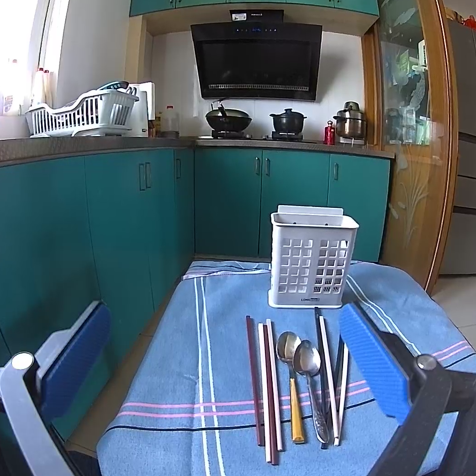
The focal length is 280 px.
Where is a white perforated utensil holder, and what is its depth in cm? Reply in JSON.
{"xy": [314, 240], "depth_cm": 44.1}
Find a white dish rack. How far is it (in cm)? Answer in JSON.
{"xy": [98, 112], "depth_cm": 84.6}
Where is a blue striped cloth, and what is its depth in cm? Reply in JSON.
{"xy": [179, 442], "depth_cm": 22.2}
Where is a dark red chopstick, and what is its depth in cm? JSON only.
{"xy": [251, 328], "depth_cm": 42.8}
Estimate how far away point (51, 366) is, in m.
0.070
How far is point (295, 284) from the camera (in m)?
0.470
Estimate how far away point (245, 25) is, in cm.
157.4
